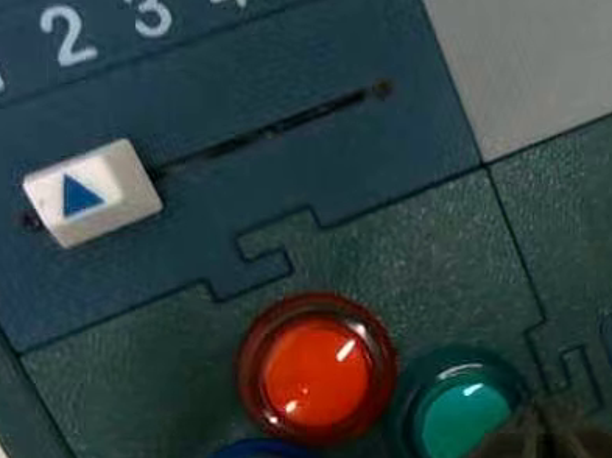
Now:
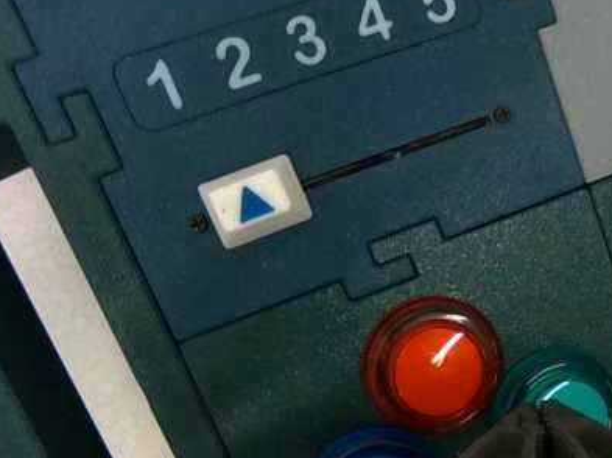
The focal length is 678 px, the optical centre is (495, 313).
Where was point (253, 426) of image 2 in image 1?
[111, 444]
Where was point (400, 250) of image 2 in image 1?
[272, 243]
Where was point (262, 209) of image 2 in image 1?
[89, 200]
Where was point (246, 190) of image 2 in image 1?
[68, 179]
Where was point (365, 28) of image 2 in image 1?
out of view
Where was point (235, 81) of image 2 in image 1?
[66, 57]
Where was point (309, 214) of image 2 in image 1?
[157, 205]
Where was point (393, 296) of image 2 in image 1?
[266, 295]
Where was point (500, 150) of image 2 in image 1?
[382, 128]
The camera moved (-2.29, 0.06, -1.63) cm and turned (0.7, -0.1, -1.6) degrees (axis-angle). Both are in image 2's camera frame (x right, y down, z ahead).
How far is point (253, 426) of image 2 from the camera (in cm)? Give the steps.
In image 1: (111, 444)
Lens distortion: small
Without the rotation = (111, 444) rotated by (-0.7, 0.1, 1.6) degrees = (108, 442)
Shift in x = 108 − 253 = -145 px
Pixels from centre = 108 − 495 = -387 px
Depth = (focal length × move right − pixels from centre × move ahead) ÷ shift = (678 × (-2.29) − (-387) × (-1.63)) ÷ (-145) = (-1552.62 − 630.81) ÷ (-145) = -2183.43 ÷ (-145) = 15.1 cm
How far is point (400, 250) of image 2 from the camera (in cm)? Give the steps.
In image 1: (272, 243)
Lens distortion: small
Without the rotation = (272, 243) rotated by (-0.7, 0.1, 1.6) degrees = (276, 245)
Shift in x = 276 − 400 = -124 px
Pixels from centre = 276 − 495 = -219 px
Depth = (focal length × move right − pixels from centre × move ahead) ÷ shift = (678 × (-2.29) − (-219) × (-1.63)) ÷ (-124) = (-1552.62 − 356.97) ÷ (-124) = -1909.59 ÷ (-124) = 15.4 cm
